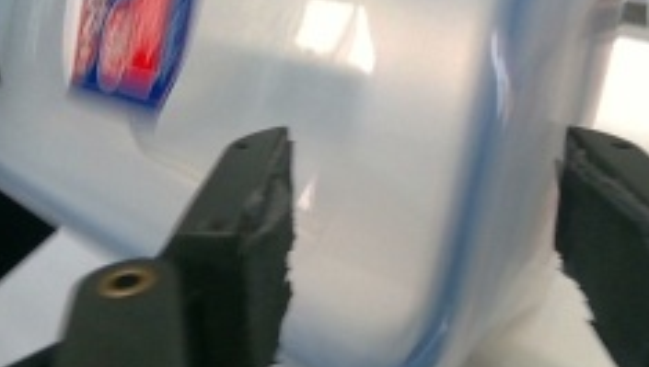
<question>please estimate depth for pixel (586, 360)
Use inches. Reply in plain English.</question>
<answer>Looks like 12.5 in.</answer>
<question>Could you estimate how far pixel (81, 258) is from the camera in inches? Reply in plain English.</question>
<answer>Close to 21.6 in.</answer>
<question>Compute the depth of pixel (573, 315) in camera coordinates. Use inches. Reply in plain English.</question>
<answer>That's 13.2 in.</answer>
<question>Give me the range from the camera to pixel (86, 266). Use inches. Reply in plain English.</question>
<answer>21.2 in.</answer>
